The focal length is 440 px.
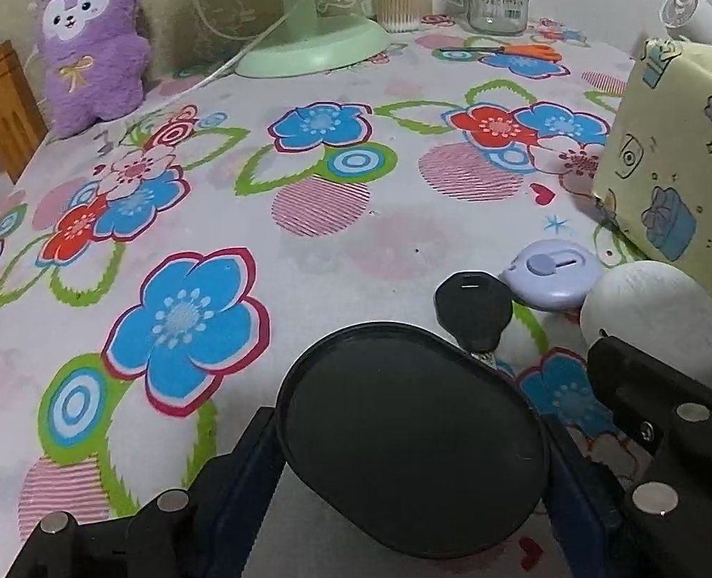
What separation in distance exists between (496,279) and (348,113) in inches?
7.61

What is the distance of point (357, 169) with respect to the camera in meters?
0.250

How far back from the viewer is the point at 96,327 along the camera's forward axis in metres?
0.194

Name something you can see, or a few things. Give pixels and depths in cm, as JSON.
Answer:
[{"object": "floral tablecloth", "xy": [186, 318], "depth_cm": 18.9}]

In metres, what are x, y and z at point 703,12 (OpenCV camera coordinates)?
(0.530, -0.454, 0.418)

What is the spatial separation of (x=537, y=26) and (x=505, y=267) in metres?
0.478

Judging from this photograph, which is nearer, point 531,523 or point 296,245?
point 531,523

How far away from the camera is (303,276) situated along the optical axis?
19.7cm

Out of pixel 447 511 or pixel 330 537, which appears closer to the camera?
pixel 447 511

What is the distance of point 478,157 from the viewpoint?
9.74 inches

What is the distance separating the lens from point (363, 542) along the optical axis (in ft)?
0.388

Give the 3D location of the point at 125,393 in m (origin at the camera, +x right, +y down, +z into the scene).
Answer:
(-0.100, 0.044, 0.165)

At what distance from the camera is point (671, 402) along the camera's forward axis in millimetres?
73

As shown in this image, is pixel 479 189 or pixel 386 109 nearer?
pixel 479 189

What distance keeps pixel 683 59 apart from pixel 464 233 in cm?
13.1

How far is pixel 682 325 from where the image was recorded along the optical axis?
0.098 meters

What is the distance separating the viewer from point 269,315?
18.4 centimetres

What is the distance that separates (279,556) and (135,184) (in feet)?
0.873
